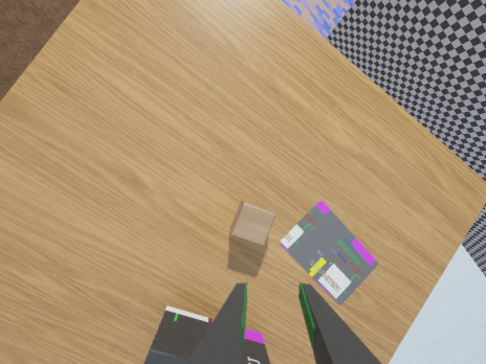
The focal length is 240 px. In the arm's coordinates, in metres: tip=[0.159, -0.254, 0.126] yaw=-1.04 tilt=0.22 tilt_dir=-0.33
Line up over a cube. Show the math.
Cube: pixel (251, 223)
Spot straight below the gripper: (253, 251)
Gap right in the image: about -0.006 m
Gap up in the image: about 0.029 m
Image right, in the arm's axes = (cos(yaw), sin(yaw)) = (cos(-1.04), sin(-1.04)) = (0.506, -0.862)
Image up, in the arm's axes = (-sin(yaw), cos(yaw)) = (0.862, 0.506)
Move = gap right * image right + gap up * image up = -0.006 * (0.506, -0.862) + 0.029 * (0.862, 0.506) = (0.022, 0.020) m
Target = tip + move = (0.159, -0.254) + (0.022, 0.020) = (0.181, -0.234) m
Distance to move = sqrt(0.022^2 + 0.020^2) = 0.030 m
Lined up already (within 0.02 m)? 0.030 >= 0.02, so no
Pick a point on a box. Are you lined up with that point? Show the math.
Box: pixel (181, 344)
Spot straight below the gripper: (253, 251)
Gap right in the image: about -0.054 m
Gap up in the image: about -0.048 m
Image right, in the arm's axes = (cos(yaw), sin(yaw)) = (cos(-1.04), sin(-1.04)) = (0.506, -0.862)
Image up, in the arm's axes = (-sin(yaw), cos(yaw)) = (0.862, 0.506)
Move = gap right * image right + gap up * image up = -0.054 * (0.506, -0.862) + (-0.048) * (0.862, 0.506) = (-0.069, 0.022) m
Target = tip + move = (0.159, -0.254) + (-0.069, 0.022) = (0.090, -0.232) m
Distance to move = sqrt((-0.069)^2 + 0.022^2) = 0.072 m
Lined up (within 0.02 m)? 0.072 >= 0.02, so no
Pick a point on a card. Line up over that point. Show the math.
Card: pixel (329, 252)
Spot straight below the gripper: (253, 251)
Gap right in the image: about 0.069 m
Gap up in the image: about -0.003 m
Image right, in the arm's axes = (cos(yaw), sin(yaw)) = (cos(-1.04), sin(-1.04)) = (0.506, -0.862)
Image up, in the arm's axes = (-sin(yaw), cos(yaw)) = (0.862, 0.506)
Move = gap right * image right + gap up * image up = 0.069 * (0.506, -0.862) + (-0.003) * (0.862, 0.506) = (0.032, -0.061) m
Target = tip + move = (0.159, -0.254) + (0.032, -0.061) = (0.191, -0.315) m
Distance to move = sqrt(0.032^2 + (-0.061)^2) = 0.069 m
Lined up already (within 0.02 m)? 0.069 >= 0.02, so no
